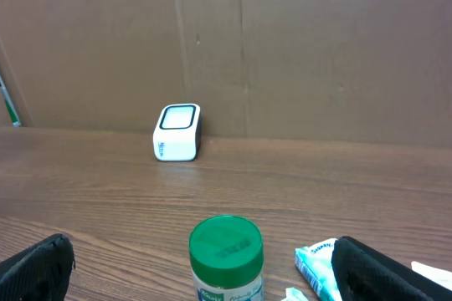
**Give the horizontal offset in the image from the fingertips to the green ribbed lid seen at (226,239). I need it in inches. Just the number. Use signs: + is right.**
0.7

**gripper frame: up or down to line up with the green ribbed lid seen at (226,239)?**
down

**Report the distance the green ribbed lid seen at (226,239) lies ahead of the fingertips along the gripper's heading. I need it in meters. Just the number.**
0.113

